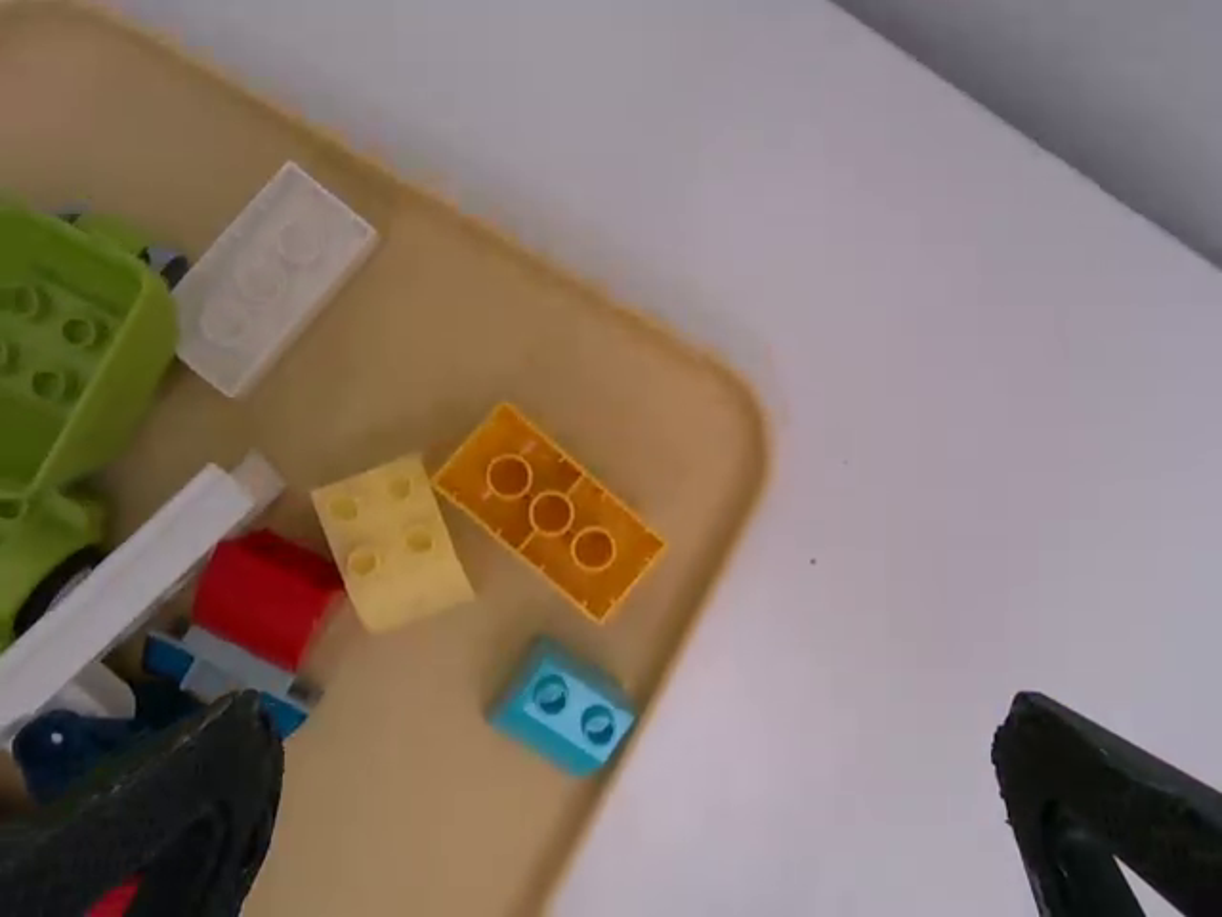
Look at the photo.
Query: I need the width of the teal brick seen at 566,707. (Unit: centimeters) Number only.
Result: 3.7
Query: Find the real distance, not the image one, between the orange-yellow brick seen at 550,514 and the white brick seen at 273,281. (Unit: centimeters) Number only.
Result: 10.7
